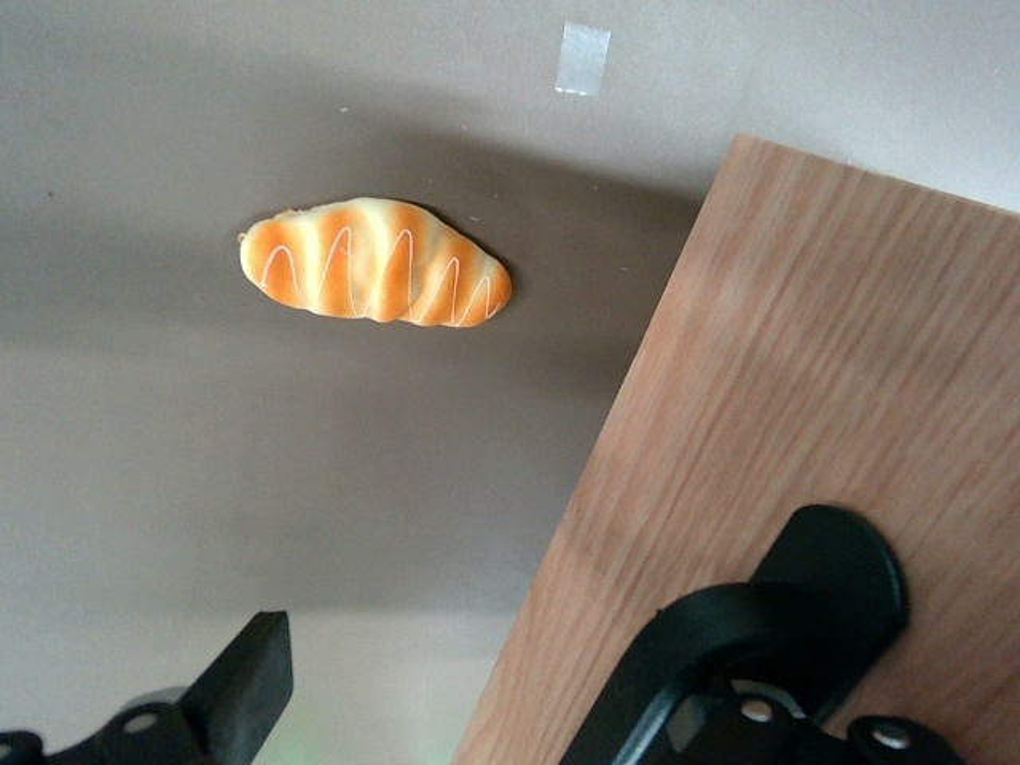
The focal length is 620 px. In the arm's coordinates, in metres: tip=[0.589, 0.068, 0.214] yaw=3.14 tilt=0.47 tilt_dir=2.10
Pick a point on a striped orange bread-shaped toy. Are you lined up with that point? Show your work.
Striped orange bread-shaped toy: at (378, 260)
Where the gripper would land: (397, 309)
Offset right in the picture ≈ -0.006 m
Offset up in the picture ≈ 0.027 m
Picture right, in the arm's axes = (cos(yaw), sin(yaw)) = (cos(3.14), sin(3.14)) = (-1.000, 0.002)
Picture up, in the arm's axes = (-sin(yaw), cos(yaw)) = (-0.002, -1.000)
Move = offset right * picture right + offset up * picture up = -0.006 * (-1.000, 0.002) + 0.027 * (-0.002, -1.000) = (0.006, -0.027) m
Goal = tip + move = (0.589, 0.068) + (0.006, -0.027) = (0.595, 0.041) m
Distance to move = sqrt(0.006^2 + (-0.027)^2) = 0.028 m
Lined up (within 0.02 m)? 0.028 >= 0.02, so no
